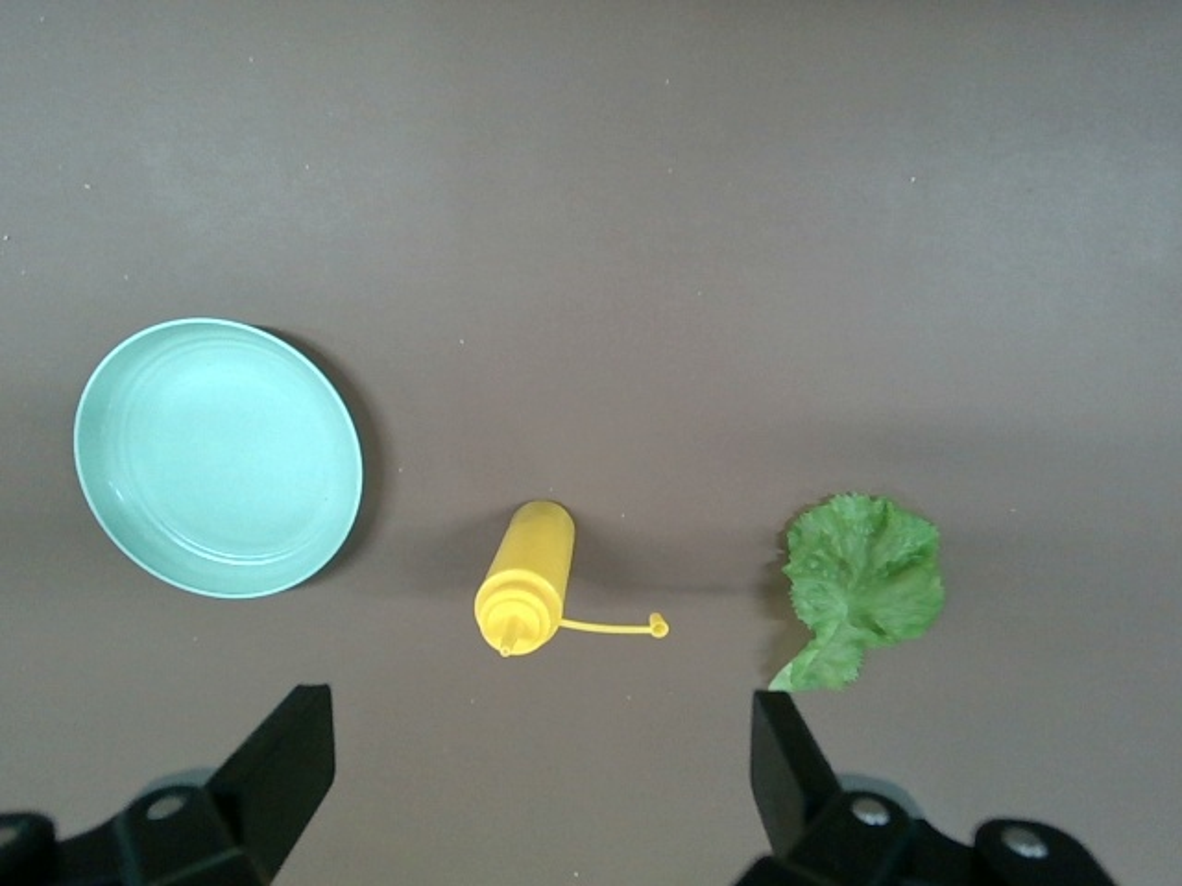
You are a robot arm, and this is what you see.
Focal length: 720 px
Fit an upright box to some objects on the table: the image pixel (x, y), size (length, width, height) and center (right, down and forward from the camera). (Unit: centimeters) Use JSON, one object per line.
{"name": "yellow squeeze bottle", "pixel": [519, 602], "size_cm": [9.7, 4.1, 16.0], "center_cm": [-1.1, 8.0, 44.1]}
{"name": "turquoise plate", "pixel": [215, 456], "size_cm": [19.0, 18.8, 2.3], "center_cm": [-25.7, 1.3, 50.0]}

